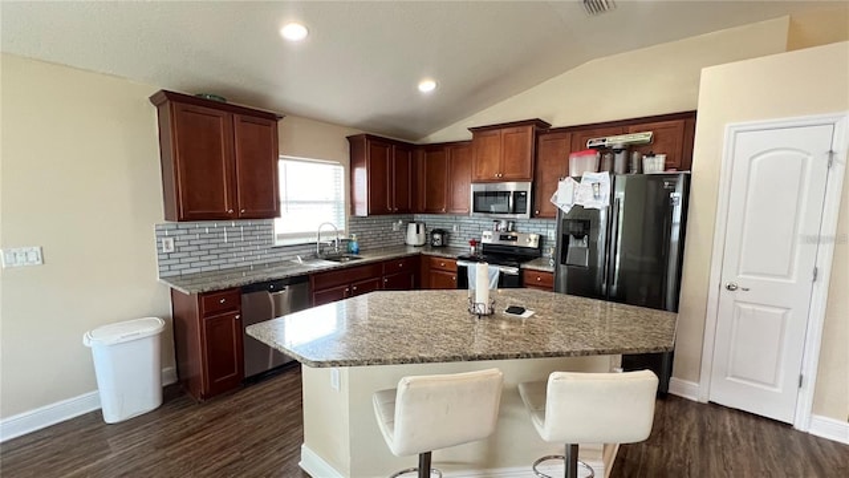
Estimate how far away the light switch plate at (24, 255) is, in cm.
235.9
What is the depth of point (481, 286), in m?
1.989
